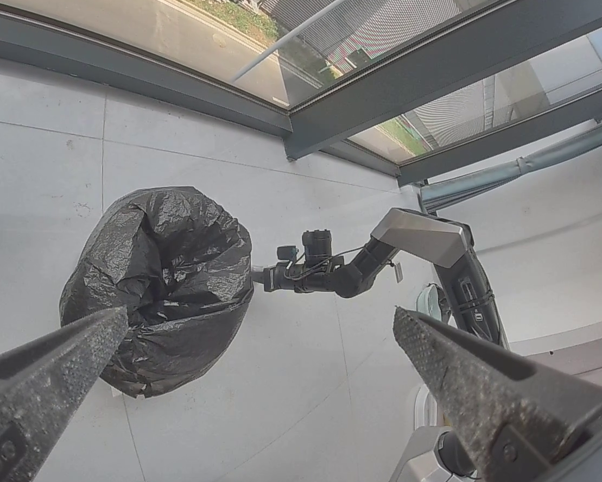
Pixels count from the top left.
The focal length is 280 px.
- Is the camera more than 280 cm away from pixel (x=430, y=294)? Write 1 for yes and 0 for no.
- 0
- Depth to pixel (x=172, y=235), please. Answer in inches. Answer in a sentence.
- Along the camera's viewing axis, pixel (x=172, y=235) is 13.4 in out.
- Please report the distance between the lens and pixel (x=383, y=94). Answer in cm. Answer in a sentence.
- Pixel (x=383, y=94) is at a depth of 76.9 cm.
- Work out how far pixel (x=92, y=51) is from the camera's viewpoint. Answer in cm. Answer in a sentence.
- The distance from the camera to pixel (x=92, y=51) is 38.9 cm.
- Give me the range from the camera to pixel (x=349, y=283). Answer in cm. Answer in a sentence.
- Pixel (x=349, y=283) lies at roughly 53.3 cm from the camera.
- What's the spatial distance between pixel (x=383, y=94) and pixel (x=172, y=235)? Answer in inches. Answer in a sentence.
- In the real scene, pixel (x=383, y=94) and pixel (x=172, y=235) are separated by 29.0 in, point to point.
